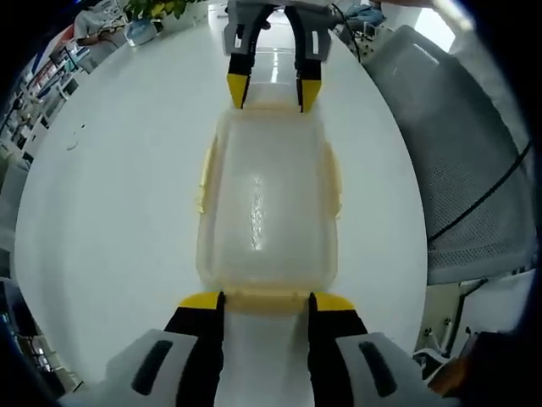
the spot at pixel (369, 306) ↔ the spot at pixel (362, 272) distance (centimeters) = 3.5
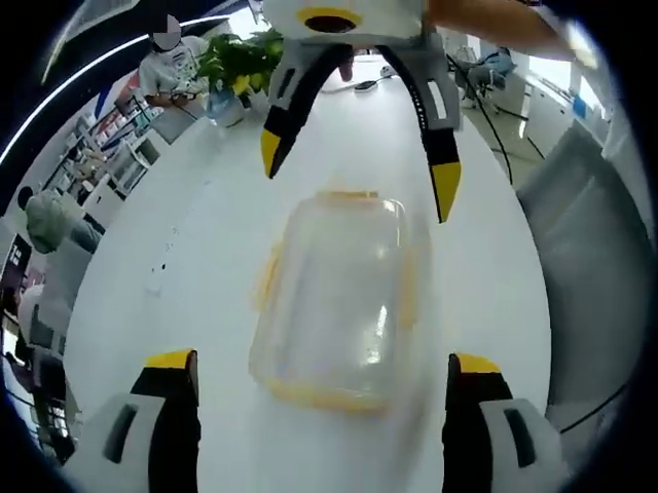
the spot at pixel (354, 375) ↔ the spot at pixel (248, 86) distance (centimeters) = 64.6
